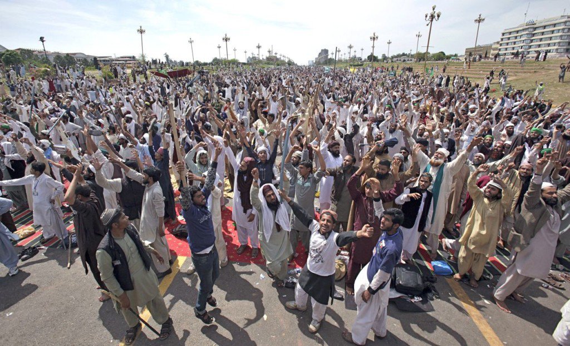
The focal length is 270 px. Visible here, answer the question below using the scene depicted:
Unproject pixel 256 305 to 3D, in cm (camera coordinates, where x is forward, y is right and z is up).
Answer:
(389, -41, -190)

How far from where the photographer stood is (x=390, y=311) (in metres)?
3.79

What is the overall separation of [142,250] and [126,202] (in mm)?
1756

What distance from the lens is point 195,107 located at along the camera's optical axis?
40.9 feet

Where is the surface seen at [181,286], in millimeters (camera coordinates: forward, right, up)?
(4223, -1617, -1773)

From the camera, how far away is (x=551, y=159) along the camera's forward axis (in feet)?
14.3

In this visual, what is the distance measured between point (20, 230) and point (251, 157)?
520 centimetres

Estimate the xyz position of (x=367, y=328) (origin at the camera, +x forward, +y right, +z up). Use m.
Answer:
(3.16, 0.96, -1.81)

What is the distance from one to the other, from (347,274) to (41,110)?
530 inches

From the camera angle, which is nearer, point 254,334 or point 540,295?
point 254,334

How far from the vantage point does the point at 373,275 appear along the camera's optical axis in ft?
9.97

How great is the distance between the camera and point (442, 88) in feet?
71.4

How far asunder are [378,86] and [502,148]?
17.6 m

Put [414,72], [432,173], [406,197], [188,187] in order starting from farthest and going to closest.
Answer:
[414,72], [432,173], [406,197], [188,187]

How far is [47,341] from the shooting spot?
333 centimetres

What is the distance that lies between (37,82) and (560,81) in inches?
1585

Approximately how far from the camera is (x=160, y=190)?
4.04 m

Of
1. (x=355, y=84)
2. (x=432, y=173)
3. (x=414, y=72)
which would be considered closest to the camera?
(x=432, y=173)

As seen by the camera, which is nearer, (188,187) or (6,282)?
(188,187)

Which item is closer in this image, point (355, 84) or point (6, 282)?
point (6, 282)

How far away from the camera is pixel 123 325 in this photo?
11.6 ft

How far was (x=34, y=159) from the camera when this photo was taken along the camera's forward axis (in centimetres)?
567

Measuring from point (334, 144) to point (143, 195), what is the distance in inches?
134
